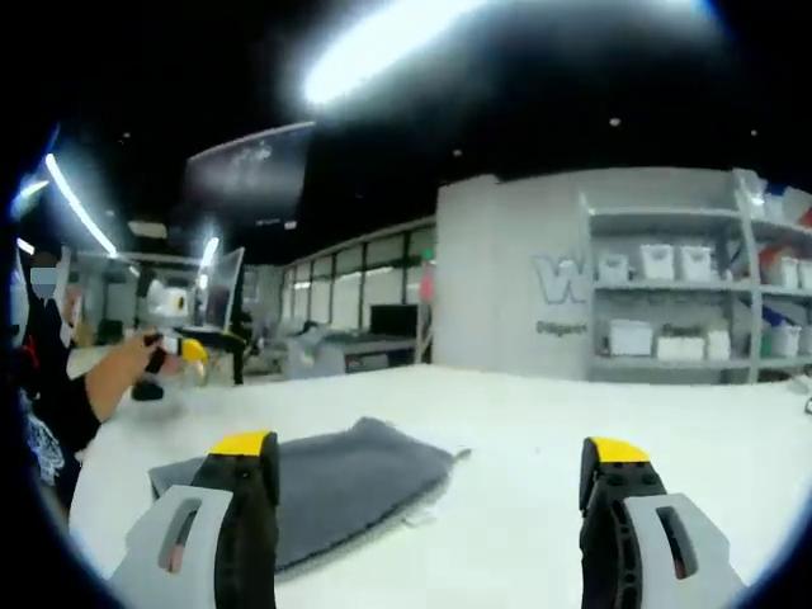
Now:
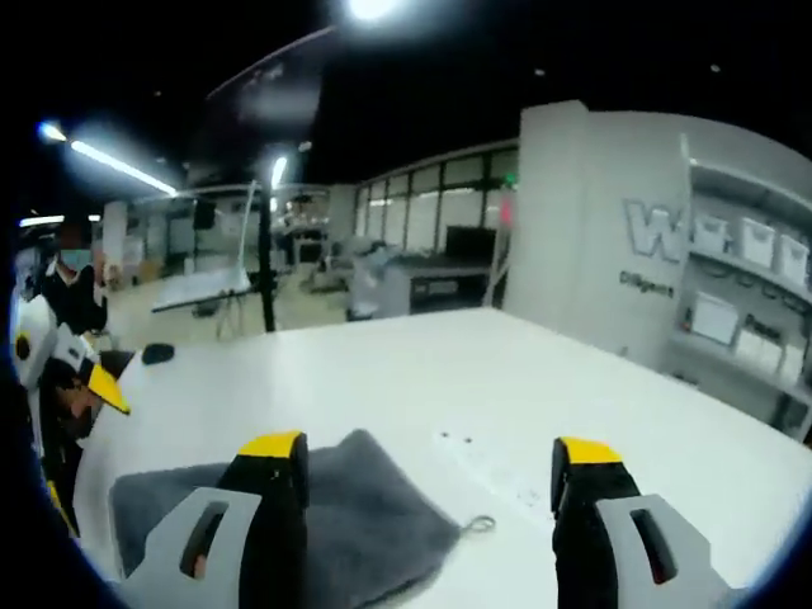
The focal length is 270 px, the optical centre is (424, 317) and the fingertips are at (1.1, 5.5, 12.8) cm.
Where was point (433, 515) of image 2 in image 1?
[431, 448]
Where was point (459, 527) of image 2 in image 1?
[452, 453]
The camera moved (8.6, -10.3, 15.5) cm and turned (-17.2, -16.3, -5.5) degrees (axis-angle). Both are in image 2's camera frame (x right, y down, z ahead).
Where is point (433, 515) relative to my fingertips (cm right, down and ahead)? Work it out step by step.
In image 1: (431, 448)
Lens distortion: too large to triangulate
Depth by eye ≈ 19.5 cm
Right of the camera ≈ 0.8 cm
Down from the camera ≈ 17.9 cm
Offset = (right, down, depth) − fingertips = (0.8, 17.9, 19.5) − (1.1, 5.5, 12.8) = (-0.3, 12.4, 6.7) cm
Between the fingers? no
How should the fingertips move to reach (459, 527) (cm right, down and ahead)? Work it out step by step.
In image 1: (452, 453)
Lens distortion: too large to triangulate
Depth by eye ≈ 18.8 cm
Right of the camera ≈ 3.2 cm
Down from the camera ≈ 19.1 cm
Offset = (right, down, depth) − fingertips = (3.2, 19.1, 18.8) − (1.1, 5.5, 12.8) = (2.1, 13.6, 6.0) cm
Between the fingers? no
